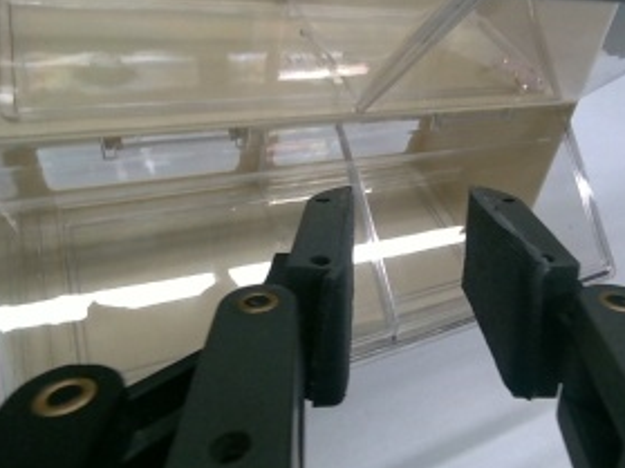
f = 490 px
Could you estimate how far the point at column 222, row 276 is from the camera? Round it.
=> 27 centimetres
Could you estimate how far the point at column 249, row 247 is from the camera? Round it.
=> 28 centimetres
Could you estimate how far the point at column 54, row 99 is from the camera? Round it.
=> 17 centimetres
Could you estimate how far the point at column 451, row 426 is from the camera? Round it.
=> 25 centimetres
Could you estimate how far the point at column 372, row 95 is from the camera? Round it.
=> 20 centimetres
Could you estimate how far the point at column 422, row 397 is from the camera? Round it.
=> 25 centimetres
So how far away from us is the point at column 381, row 92 in this picture? Round it.
=> 20 centimetres
